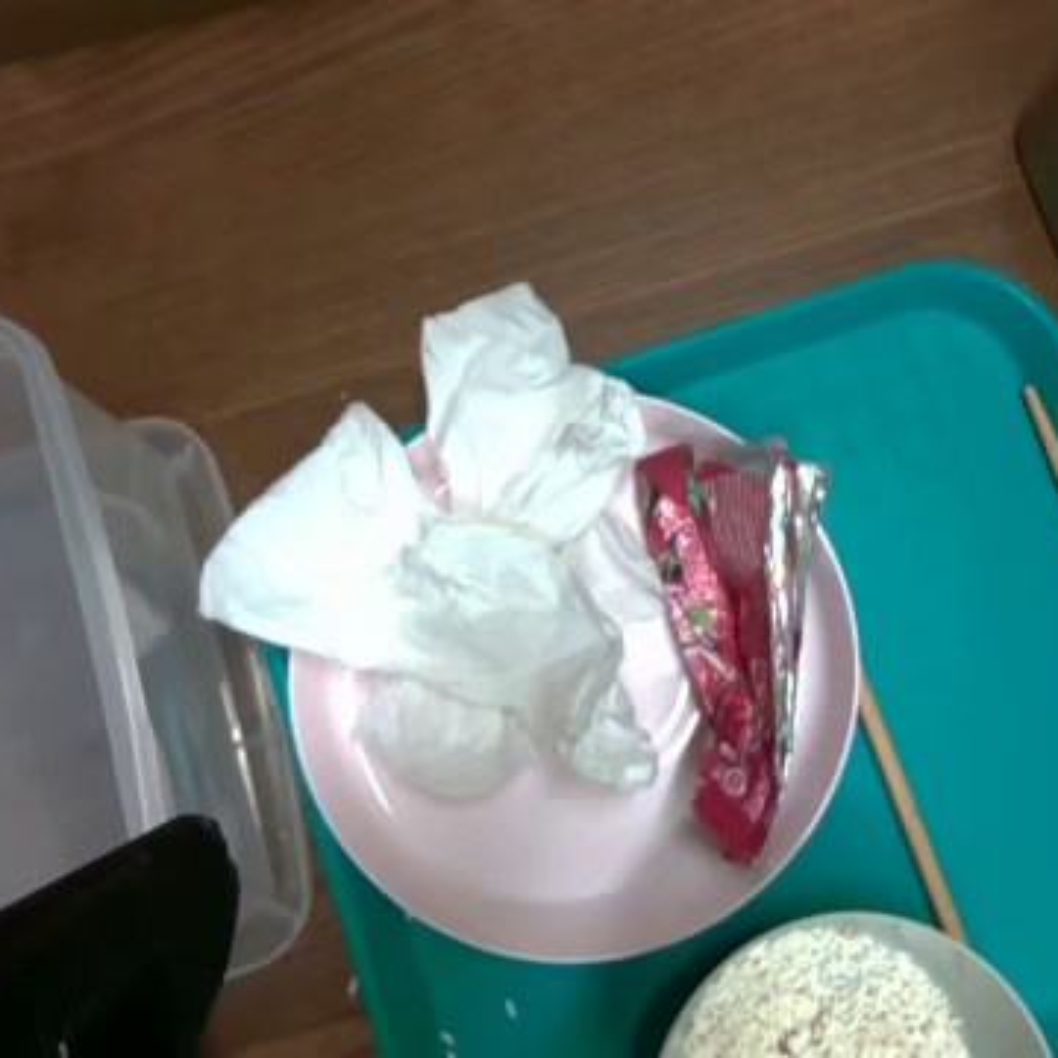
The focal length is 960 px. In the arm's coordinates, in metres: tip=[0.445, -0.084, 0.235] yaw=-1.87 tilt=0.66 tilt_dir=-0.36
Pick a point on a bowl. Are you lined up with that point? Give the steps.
Bowl: pixel (562, 871)
Going straight down, the gripper lands at: (636, 773)
Offset right in the image ≈ -0.023 m
Offset up in the image ≈ -0.033 m
Image right, in the arm's axes = (cos(yaw), sin(yaw)) = (cos(-1.87), sin(-1.87)) = (-0.295, -0.956)
Image up, in the arm's axes = (-sin(yaw), cos(yaw)) = (0.956, -0.295)
Move = offset right × image right + offset up × image up = -0.023 × (-0.295, -0.956) + (-0.033) × (0.956, -0.295) = (-0.025, 0.032) m
Goal = tip + move = (0.445, -0.084) + (-0.025, 0.032) = (0.420, -0.052) m
Distance to move = √((-0.025)² + 0.032²) = 0.041 m
Lined up (within 0.02 m)? 0.041 ≥ 0.02, so no
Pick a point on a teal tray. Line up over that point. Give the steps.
Teal tray: pixel (877, 371)
Going straight down, the gripper lands at: (636, 773)
Offset right in the image ≈ 0.087 m
Offset up in the image ≈ 0.145 m
Image right, in the arm's axes = (cos(yaw), sin(yaw)) = (cos(-1.87), sin(-1.87)) = (-0.295, -0.956)
Image up, in the arm's axes = (-sin(yaw), cos(yaw)) = (0.956, -0.295)
Move = offset right × image right + offset up × image up = 0.087 × (-0.295, -0.956) + 0.145 × (0.956, -0.295) = (0.113, -0.126) m
Goal = tip + move = (0.445, -0.084) + (0.113, -0.126) = (0.558, -0.210) m
Distance to move = √(0.113² + (-0.126)²) = 0.169 m
Lined up before moving (within 0.02 m)? 0.169 ≥ 0.02, so no
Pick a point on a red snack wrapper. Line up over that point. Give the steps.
Red snack wrapper: pixel (733, 512)
Going straight down, the gripper lands at: (636, 773)
Offset right in the image ≈ 0.029 m
Offset up in the image ≈ 0.081 m
Image right, in the arm's axes = (cos(yaw), sin(yaw)) = (cos(-1.87), sin(-1.87)) = (-0.295, -0.956)
Image up, in the arm's axes = (-sin(yaw), cos(yaw)) = (0.956, -0.295)
Move = offset right × image right + offset up × image up = 0.029 × (-0.295, -0.956) + 0.081 × (0.956, -0.295) = (0.069, -0.052) m
Goal = tip + move = (0.445, -0.084) + (0.069, -0.052) = (0.514, -0.136) m
Distance to move = √(0.069² + (-0.052)²) = 0.086 m
Lined up before moving (within 0.02 m)? 0.086 ≥ 0.02, so no
